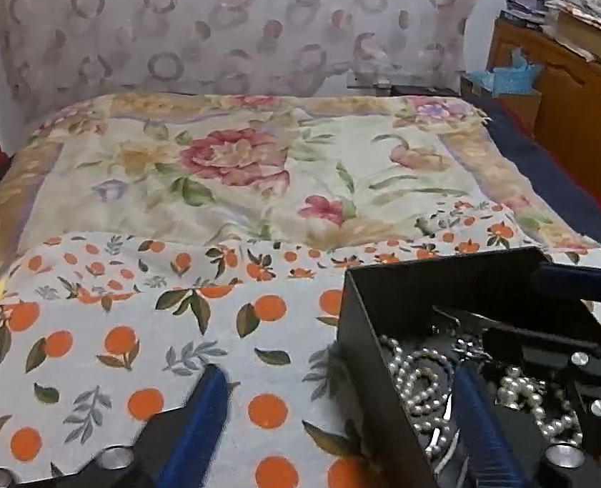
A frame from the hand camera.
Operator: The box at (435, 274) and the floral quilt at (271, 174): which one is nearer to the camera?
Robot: Weighing the box at (435, 274) against the floral quilt at (271, 174) for camera distance, the nearer is the box.
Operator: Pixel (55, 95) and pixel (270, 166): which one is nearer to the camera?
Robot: Weighing pixel (55, 95) against pixel (270, 166) for camera distance, the nearer is pixel (270, 166).
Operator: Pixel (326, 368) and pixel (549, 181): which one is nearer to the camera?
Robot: Weighing pixel (326, 368) against pixel (549, 181) for camera distance, the nearer is pixel (326, 368).
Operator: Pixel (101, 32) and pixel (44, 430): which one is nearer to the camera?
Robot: Weighing pixel (101, 32) against pixel (44, 430) for camera distance, the nearer is pixel (44, 430).
